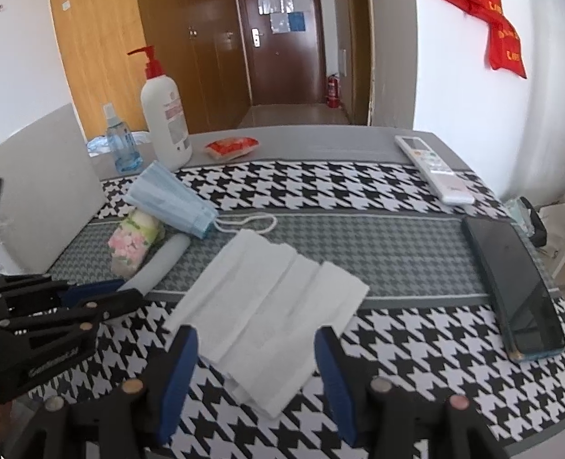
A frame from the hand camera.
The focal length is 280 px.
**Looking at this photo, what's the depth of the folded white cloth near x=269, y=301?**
Close to 200 mm.

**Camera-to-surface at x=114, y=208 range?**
333 mm, roughly.

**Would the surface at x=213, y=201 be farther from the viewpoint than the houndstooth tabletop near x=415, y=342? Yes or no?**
Yes

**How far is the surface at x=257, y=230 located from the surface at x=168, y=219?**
About 85 mm, straight-line.

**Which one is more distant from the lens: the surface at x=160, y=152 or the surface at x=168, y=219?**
The surface at x=160, y=152 lies farther out.

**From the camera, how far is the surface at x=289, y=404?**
The surface at x=289, y=404 sits about 140 mm away.

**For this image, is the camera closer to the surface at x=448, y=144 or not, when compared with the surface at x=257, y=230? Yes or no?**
No

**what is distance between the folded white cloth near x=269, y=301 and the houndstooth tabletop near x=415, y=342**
They're about 111 mm apart.

